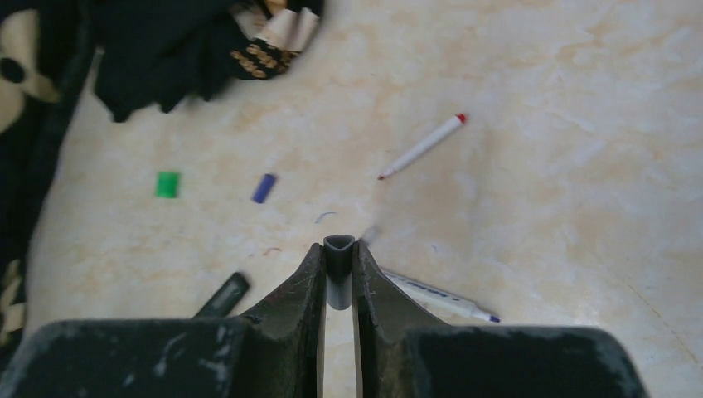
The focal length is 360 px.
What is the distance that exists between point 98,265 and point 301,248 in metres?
0.313

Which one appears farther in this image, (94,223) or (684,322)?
(94,223)

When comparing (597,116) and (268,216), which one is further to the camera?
(268,216)

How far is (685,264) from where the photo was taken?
8.95 inches

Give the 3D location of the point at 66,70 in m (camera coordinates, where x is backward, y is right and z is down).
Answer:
(-0.526, -0.423, -0.195)

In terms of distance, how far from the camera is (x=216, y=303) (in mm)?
358

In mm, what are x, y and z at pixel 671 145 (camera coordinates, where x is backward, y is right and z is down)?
(-239, 216, -38)

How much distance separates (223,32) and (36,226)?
17.60 inches

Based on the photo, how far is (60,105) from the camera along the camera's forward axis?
53.1 centimetres

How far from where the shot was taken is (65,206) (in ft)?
1.701

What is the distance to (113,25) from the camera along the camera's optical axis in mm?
498

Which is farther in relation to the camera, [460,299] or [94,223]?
[94,223]

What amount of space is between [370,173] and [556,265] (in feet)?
0.538

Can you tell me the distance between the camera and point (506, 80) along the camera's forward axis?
0.950 feet

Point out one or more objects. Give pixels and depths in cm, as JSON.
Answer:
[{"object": "small dark-grey plastic cap", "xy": [338, 280], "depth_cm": 14.4}, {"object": "small green plastic cap", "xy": [167, 184], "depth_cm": 41.8}, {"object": "short purple cap", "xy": [264, 188], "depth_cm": 36.4}]

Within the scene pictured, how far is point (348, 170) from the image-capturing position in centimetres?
33.6

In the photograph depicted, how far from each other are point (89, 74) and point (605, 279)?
2.275 feet

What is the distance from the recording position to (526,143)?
10.88 inches
